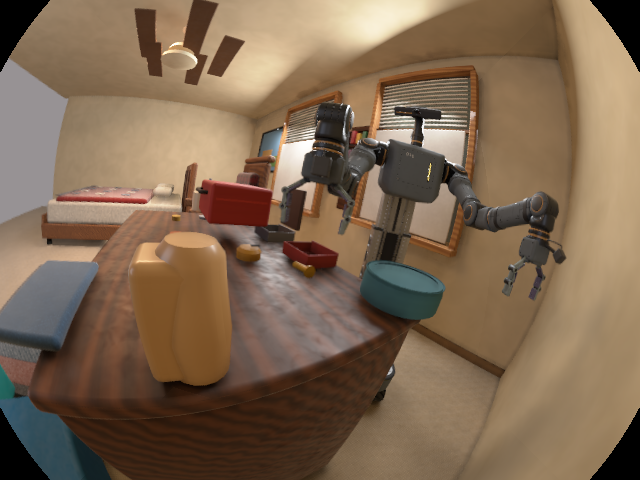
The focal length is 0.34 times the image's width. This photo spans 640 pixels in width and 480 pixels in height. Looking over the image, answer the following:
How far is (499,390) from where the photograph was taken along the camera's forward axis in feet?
3.011

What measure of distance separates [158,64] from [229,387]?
3.292m

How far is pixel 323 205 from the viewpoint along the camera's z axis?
299.6 centimetres

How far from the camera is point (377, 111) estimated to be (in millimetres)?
2130

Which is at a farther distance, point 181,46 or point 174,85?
point 174,85

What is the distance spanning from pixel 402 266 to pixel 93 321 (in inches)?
23.78

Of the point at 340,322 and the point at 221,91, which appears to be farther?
the point at 221,91

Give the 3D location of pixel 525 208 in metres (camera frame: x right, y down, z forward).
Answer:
(0.512, -0.079, 0.366)

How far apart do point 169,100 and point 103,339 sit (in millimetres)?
6083

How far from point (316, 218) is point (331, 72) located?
86.06 inches

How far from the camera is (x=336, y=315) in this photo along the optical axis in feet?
1.125

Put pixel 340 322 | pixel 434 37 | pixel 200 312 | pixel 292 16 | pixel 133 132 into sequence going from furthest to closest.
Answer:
1. pixel 133 132
2. pixel 292 16
3. pixel 434 37
4. pixel 340 322
5. pixel 200 312

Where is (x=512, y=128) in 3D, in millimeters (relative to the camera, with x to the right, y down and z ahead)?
(1585, -918, 1119)

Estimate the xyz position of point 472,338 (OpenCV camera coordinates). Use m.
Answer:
(1.303, 0.842, 1.406)

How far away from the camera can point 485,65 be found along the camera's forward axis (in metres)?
1.152

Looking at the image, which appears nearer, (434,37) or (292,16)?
(434,37)

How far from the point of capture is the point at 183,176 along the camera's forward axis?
15.147 feet

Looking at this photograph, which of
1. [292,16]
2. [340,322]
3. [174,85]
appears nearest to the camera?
[340,322]

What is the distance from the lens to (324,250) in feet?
1.980

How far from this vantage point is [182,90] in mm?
3188

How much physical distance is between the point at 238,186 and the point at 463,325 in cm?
194.7

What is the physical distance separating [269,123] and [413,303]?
5366 millimetres

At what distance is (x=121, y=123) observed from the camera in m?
3.118
